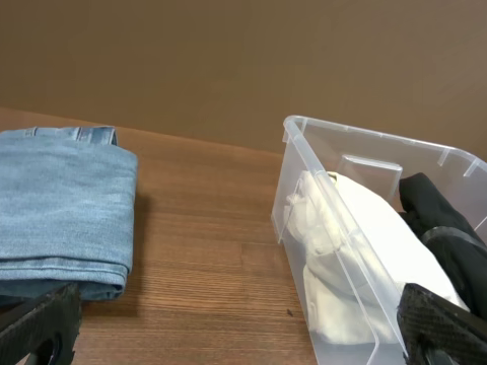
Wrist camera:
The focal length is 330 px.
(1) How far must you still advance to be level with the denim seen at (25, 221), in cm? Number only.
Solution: 16.3
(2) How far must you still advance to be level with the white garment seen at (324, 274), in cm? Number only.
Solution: 13.7
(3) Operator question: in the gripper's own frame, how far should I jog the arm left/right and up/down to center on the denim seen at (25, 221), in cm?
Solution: left: 18.4 and down: 7.9
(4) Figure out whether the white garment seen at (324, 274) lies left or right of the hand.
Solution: right
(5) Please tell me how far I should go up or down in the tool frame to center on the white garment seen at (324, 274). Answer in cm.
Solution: down: 11.2
